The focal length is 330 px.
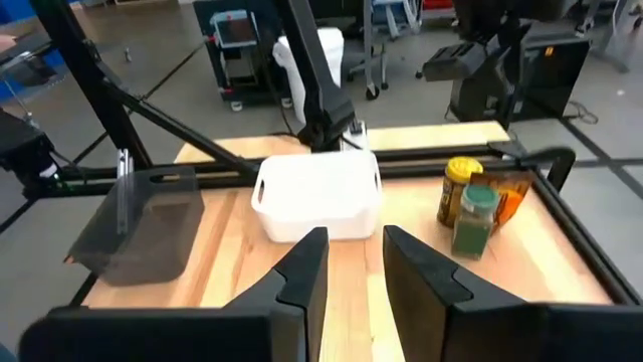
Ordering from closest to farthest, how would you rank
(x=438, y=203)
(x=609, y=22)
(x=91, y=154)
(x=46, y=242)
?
(x=438, y=203) → (x=46, y=242) → (x=91, y=154) → (x=609, y=22)

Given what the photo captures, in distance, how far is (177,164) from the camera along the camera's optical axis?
62.1 centimetres

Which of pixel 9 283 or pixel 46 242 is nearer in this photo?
pixel 9 283

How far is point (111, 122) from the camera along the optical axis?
22.14 inches

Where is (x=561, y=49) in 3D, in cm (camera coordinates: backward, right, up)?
(-202.7, 150.0, 82.9)

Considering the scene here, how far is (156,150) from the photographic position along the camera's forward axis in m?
2.396

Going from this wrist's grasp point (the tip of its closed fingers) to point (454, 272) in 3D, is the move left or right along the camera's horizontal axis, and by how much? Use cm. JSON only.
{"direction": "right", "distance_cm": 1.9}

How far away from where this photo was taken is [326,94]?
0.533 meters

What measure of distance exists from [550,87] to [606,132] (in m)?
0.457

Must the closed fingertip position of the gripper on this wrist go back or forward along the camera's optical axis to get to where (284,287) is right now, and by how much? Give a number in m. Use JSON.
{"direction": "back", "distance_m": 0.044}

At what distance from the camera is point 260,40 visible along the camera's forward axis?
8.247ft

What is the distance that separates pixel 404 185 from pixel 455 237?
17.3cm

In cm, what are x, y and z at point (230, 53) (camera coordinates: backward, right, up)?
(-264.7, -75.2, 104.3)

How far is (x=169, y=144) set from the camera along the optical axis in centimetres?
244.0

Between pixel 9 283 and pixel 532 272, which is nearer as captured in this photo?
pixel 532 272

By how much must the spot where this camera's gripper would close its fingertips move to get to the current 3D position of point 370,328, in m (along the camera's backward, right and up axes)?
(-0.297, 0.049, -0.165)

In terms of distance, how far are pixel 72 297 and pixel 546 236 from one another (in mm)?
725

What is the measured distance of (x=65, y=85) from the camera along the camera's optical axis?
3.758 meters

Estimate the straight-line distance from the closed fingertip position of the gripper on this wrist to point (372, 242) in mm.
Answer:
414

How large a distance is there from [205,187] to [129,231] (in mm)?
156

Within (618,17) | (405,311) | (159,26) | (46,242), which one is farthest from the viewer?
(159,26)

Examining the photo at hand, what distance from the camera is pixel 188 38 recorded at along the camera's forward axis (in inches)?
179.77

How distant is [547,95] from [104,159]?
3179 mm

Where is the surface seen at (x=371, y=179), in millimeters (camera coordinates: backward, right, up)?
(-545, 81, 4)

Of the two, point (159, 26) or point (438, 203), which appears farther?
point (159, 26)

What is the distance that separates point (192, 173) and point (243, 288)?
0.239 m

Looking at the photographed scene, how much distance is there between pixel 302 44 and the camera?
50.0 cm
